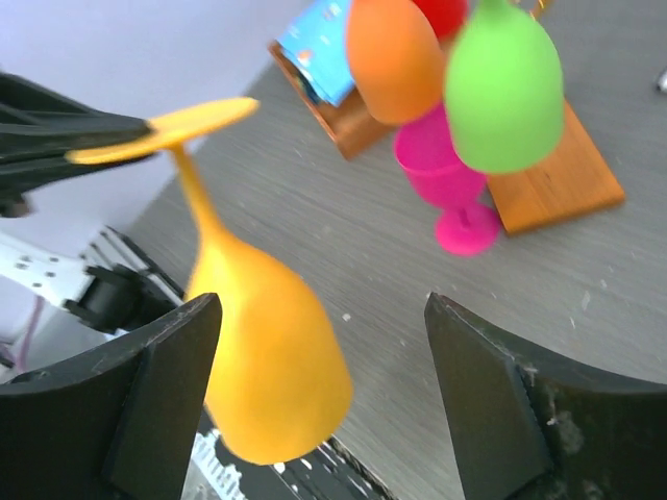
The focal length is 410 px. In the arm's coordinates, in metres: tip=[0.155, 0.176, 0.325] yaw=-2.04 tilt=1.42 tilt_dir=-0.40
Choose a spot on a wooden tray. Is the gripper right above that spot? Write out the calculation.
Wooden tray: at (573, 184)
Where the gripper would land: (458, 423)
Offset right in the image ≈ 0.164 m
Offset up in the image ≈ 0.230 m
Image right, in the arm's axes = (cos(yaw), sin(yaw)) = (cos(-2.04), sin(-2.04)) = (-0.452, -0.892)
Image up, in the arm's axes = (-sin(yaw), cos(yaw)) = (0.892, -0.452)
Move = offset right × image right + offset up × image up = 0.164 × (-0.452, -0.892) + 0.230 × (0.892, -0.452) = (0.131, -0.250) m
Goal = tip + move = (0.155, 0.176) + (0.131, -0.250) = (0.286, -0.074) m
Length of the move = √(0.131² + (-0.250)²) = 0.282 m
Lined up (within 0.02 m)? 0.282 ≥ 0.02, so no
